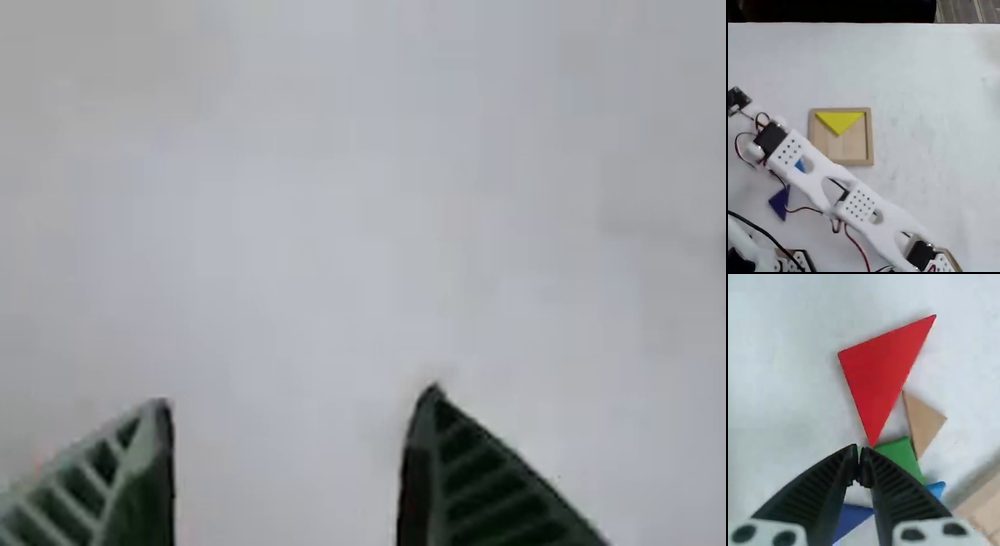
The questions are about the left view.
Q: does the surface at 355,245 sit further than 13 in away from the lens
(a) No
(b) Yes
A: a
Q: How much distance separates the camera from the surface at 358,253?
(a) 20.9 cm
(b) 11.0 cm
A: a
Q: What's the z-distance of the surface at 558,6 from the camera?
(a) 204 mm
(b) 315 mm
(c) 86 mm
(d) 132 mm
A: a
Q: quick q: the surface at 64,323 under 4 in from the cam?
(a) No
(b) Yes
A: a
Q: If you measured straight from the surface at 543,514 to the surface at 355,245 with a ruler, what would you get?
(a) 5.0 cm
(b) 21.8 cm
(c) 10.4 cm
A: c
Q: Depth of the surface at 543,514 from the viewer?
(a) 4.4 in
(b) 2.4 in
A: a
